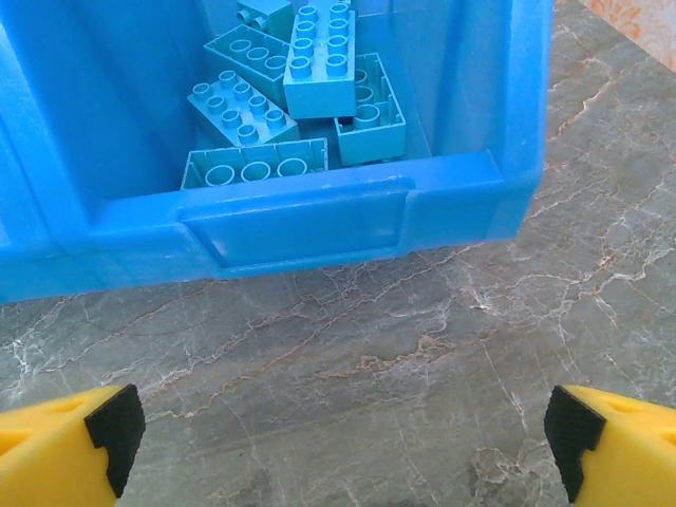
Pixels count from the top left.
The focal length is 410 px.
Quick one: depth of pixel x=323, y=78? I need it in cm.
~17.5 centimeters.
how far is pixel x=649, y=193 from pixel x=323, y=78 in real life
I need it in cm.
~15.7 centimeters.
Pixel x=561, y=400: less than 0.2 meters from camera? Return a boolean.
True
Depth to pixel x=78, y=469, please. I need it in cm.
~7.2 centimeters.
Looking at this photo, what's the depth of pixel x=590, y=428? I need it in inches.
~3.1 inches.
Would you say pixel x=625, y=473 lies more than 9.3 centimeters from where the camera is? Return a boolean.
False
